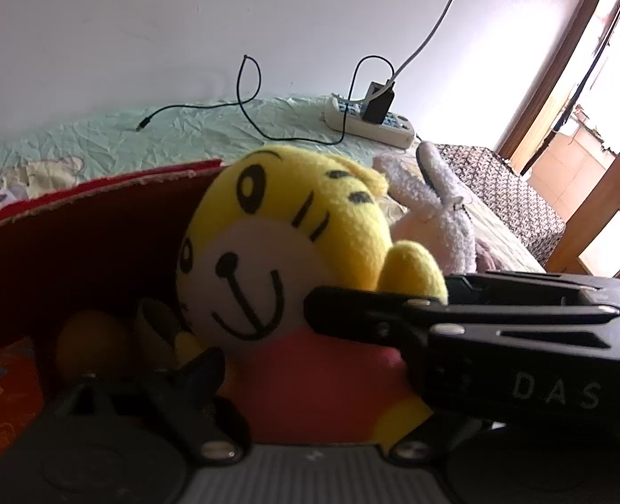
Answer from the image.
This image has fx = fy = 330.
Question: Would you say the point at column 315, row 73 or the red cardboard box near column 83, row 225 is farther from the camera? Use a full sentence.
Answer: Given the point at column 315, row 73 and the red cardboard box near column 83, row 225, the farther one from the lens is the point at column 315, row 73.

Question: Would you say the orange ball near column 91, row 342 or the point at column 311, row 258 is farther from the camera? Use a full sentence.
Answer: Given the orange ball near column 91, row 342 and the point at column 311, row 258, the farther one from the lens is the orange ball near column 91, row 342.

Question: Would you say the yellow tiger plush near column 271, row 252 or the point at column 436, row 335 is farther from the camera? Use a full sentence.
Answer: Given the yellow tiger plush near column 271, row 252 and the point at column 436, row 335, the farther one from the lens is the yellow tiger plush near column 271, row 252.

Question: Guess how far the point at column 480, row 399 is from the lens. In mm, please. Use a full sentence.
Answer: The point at column 480, row 399 is at a depth of 59mm.

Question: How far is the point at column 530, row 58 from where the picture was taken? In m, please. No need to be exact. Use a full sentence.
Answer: The point at column 530, row 58 is at a depth of 0.87m.

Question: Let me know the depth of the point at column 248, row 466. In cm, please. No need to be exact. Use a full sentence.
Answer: The camera is separated from the point at column 248, row 466 by 5cm.

